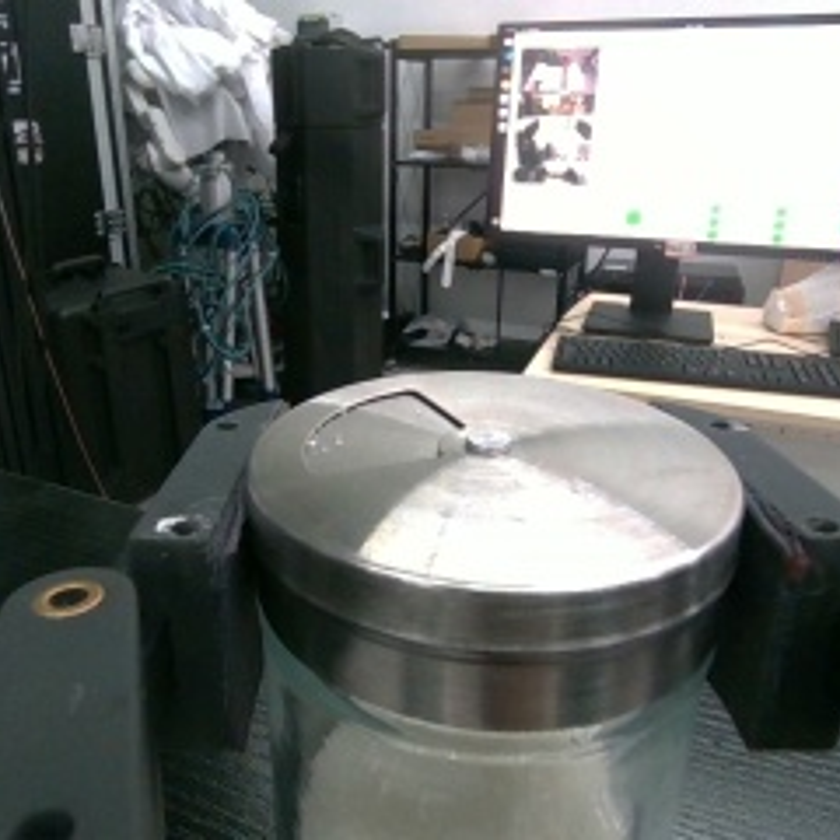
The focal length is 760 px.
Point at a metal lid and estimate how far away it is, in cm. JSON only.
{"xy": [495, 516], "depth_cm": 7.3}
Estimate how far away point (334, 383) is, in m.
2.433
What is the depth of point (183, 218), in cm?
228.7
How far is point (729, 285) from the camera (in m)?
2.439
